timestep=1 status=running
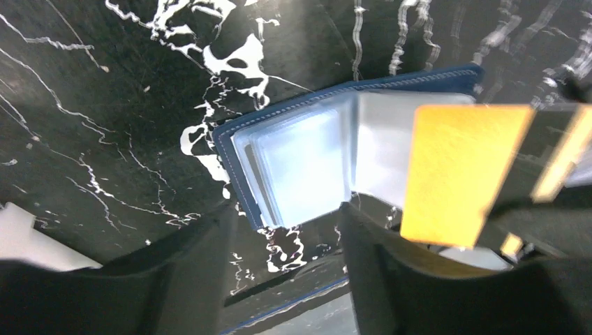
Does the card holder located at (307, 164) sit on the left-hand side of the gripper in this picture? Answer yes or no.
no
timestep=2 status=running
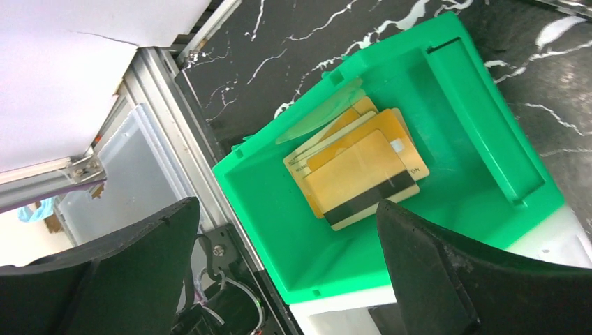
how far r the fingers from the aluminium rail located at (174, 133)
approx. 0.272 meters
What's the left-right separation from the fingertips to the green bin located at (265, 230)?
left: 0.017 meters
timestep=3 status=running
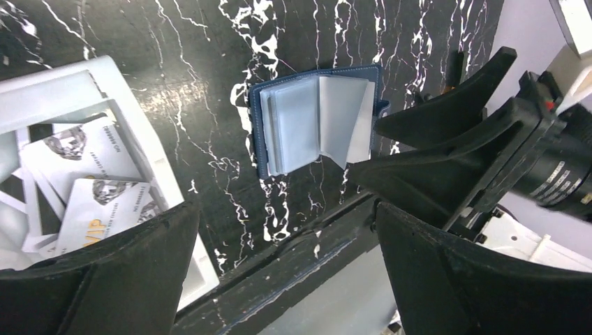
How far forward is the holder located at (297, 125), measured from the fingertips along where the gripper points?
approx. 0.159 meters
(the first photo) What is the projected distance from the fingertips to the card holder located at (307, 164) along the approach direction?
approx. 0.042 meters
